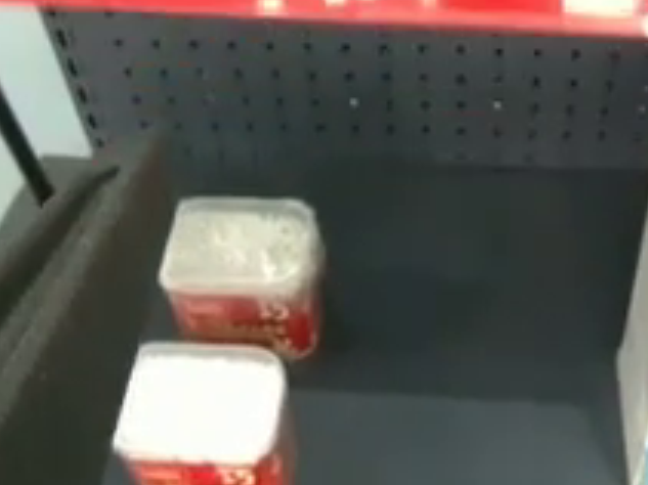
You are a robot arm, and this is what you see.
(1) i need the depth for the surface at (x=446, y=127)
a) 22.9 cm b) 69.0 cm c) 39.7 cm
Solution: b) 69.0 cm
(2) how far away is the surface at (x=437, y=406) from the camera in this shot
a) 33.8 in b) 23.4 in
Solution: b) 23.4 in
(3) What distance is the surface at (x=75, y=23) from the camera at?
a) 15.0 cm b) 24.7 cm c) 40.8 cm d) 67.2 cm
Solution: d) 67.2 cm
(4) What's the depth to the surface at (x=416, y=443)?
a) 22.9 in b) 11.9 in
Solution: a) 22.9 in
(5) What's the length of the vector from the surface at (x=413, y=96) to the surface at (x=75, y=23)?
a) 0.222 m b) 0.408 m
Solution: a) 0.222 m
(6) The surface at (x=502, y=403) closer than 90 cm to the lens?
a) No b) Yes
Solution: b) Yes
